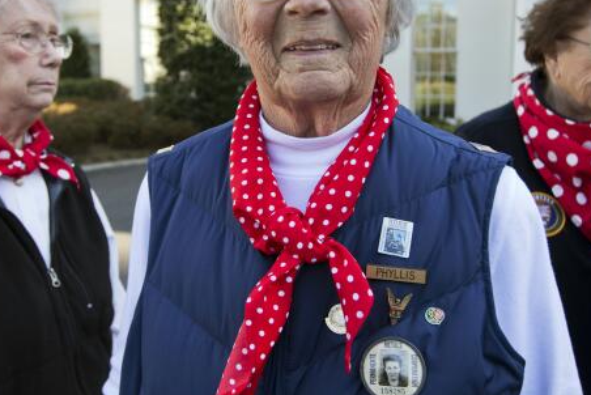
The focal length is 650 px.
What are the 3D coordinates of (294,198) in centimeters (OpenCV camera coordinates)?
(0, 0, 136)

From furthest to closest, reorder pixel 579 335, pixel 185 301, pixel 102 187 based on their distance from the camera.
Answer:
pixel 102 187
pixel 579 335
pixel 185 301

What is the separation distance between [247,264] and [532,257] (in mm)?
560

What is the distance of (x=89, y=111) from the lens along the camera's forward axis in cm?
1530

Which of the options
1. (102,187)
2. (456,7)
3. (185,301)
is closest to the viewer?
(185,301)

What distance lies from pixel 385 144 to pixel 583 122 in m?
1.19

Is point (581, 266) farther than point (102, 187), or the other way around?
point (102, 187)

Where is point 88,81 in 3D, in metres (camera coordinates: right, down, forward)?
(-5.82, -3.28, 18.81)

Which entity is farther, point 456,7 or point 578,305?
point 456,7

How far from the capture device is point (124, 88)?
19.5 meters

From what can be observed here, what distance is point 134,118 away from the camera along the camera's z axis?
51.3 feet

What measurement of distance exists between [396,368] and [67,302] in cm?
116

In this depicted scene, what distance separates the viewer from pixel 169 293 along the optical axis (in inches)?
53.1

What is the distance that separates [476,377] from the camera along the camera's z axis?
1.14 meters

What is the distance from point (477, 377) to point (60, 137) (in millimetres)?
13973

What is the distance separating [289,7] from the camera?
1287 millimetres

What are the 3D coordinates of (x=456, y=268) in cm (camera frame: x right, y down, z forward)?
(30, 13, 118)

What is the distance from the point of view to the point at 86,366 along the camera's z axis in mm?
1969

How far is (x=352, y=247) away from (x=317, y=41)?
42cm

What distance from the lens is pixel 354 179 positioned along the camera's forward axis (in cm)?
124

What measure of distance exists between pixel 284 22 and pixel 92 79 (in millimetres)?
19251

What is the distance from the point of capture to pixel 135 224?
5.06 feet

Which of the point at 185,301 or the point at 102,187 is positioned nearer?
the point at 185,301
